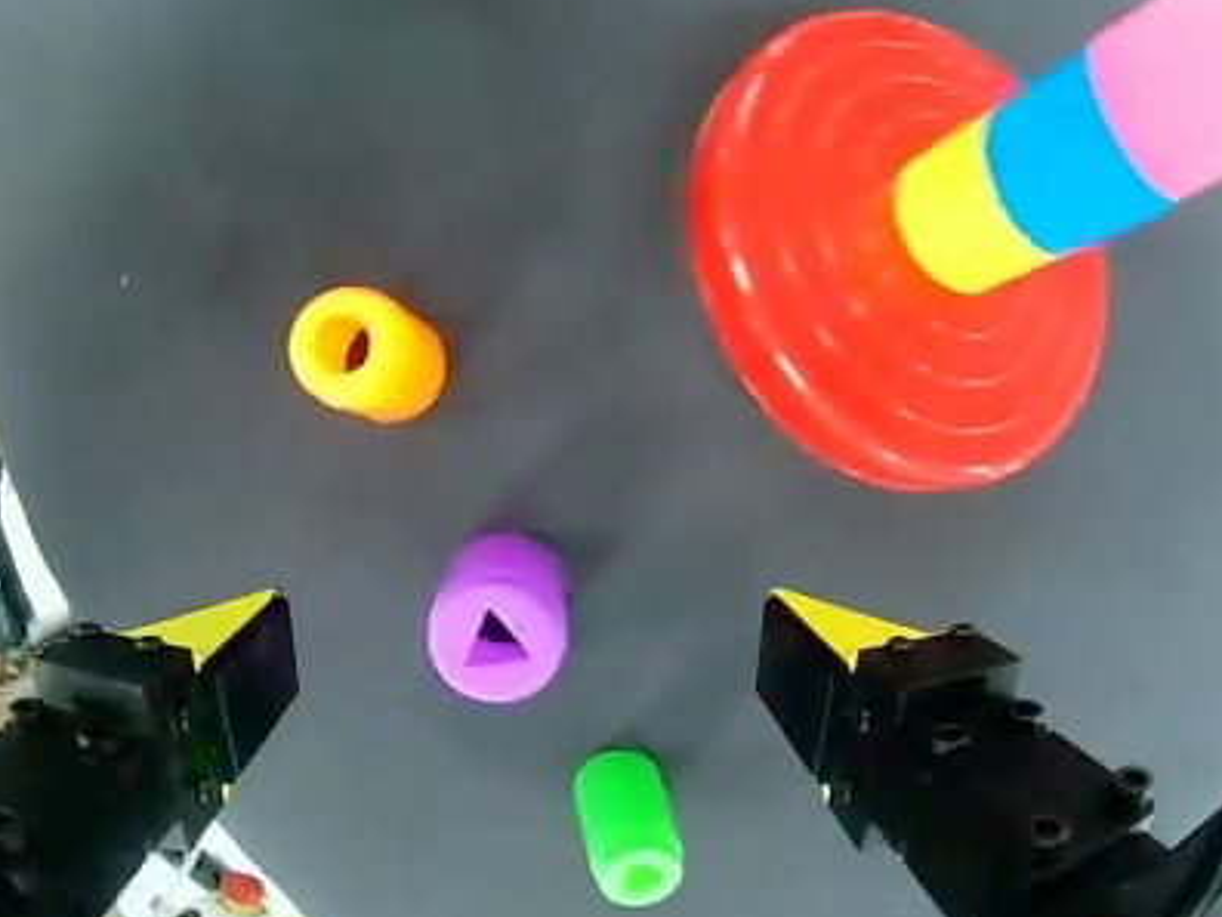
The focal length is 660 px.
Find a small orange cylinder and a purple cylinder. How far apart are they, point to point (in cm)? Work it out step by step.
Small orange cylinder: pixel (378, 381), depth ≈ 14.2 cm
Purple cylinder: pixel (501, 603), depth ≈ 13.6 cm
Gap in the image plane ≈ 5.6 cm
Depth gap = 14.2 − 13.6 = 0.6 cm
Total distance = √(gap in the image plane² + depth gap²) = √(5.6² + 0.6²) = 5.6 cm
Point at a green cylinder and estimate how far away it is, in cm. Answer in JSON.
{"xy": [624, 804], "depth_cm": 15.4}
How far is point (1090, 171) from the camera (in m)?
0.10
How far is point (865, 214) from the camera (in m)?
0.18
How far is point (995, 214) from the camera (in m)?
0.14
